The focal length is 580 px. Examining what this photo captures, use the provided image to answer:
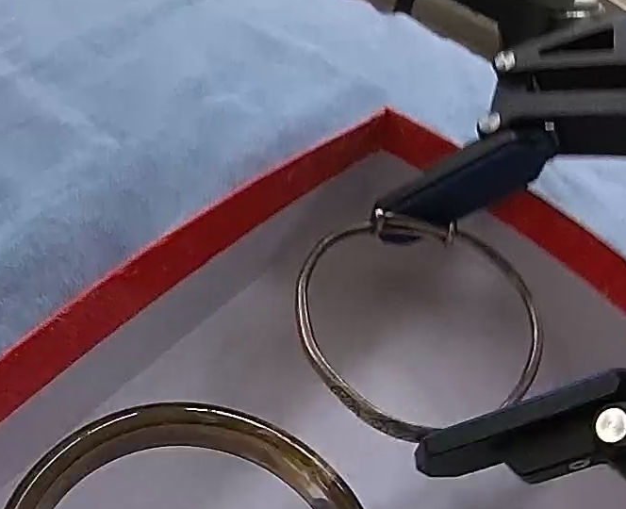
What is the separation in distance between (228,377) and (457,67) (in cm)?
25.6

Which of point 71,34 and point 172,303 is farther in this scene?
point 71,34

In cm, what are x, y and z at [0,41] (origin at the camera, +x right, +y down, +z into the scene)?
(-15.1, -12.1, 25.9)

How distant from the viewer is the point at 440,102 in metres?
0.276

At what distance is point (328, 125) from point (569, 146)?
10.4 centimetres

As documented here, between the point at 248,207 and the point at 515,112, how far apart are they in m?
0.081

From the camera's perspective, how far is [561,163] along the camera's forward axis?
26.6cm

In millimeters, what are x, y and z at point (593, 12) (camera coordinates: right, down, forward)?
(536, -479, 935)

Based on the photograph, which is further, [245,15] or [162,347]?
[245,15]

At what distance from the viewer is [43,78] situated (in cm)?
23.2

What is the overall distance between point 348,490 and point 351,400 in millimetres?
48

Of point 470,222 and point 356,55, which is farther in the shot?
point 356,55

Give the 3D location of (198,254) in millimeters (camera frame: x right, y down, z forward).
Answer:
(-28, 0, 143)

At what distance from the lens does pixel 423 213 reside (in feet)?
0.555

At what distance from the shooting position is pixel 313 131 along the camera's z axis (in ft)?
0.736

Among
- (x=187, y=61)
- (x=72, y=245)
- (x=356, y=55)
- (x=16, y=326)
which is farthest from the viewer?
(x=356, y=55)

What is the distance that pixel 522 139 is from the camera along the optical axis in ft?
0.500

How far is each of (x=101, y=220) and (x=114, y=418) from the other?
88 mm

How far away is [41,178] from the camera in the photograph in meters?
0.184

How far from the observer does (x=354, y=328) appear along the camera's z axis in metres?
0.168

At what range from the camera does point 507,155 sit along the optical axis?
0.506ft

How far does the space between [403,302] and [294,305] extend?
0.115 feet

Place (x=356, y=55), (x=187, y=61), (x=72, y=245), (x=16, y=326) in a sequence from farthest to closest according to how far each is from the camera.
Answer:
1. (x=356, y=55)
2. (x=187, y=61)
3. (x=72, y=245)
4. (x=16, y=326)
